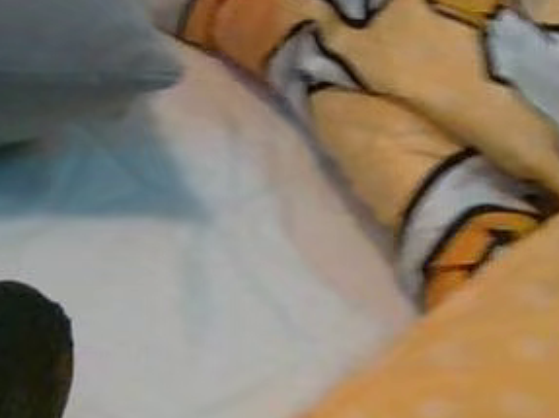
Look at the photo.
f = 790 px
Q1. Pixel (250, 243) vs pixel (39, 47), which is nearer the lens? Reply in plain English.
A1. When pixel (250, 243) and pixel (39, 47) are compared by distance to the camera, the closer is pixel (39, 47).

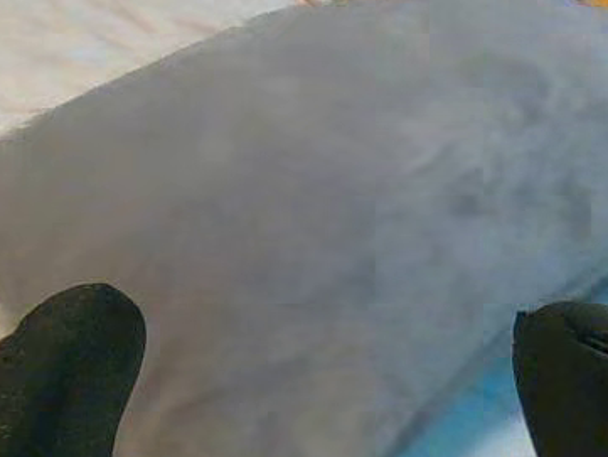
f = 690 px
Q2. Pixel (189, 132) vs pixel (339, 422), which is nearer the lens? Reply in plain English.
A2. When pixel (189, 132) and pixel (339, 422) are compared by distance to the camera, the closer is pixel (339, 422).

